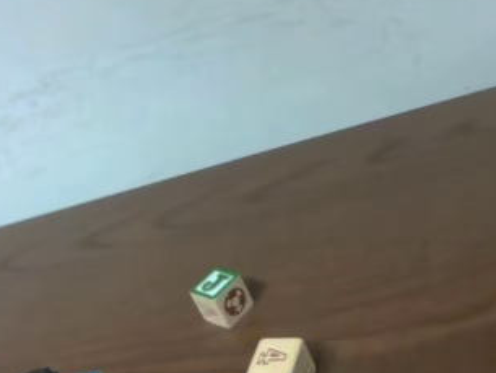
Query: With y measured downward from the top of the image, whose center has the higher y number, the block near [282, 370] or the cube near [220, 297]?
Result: the block
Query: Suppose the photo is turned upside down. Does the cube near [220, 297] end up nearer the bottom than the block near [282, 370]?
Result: yes
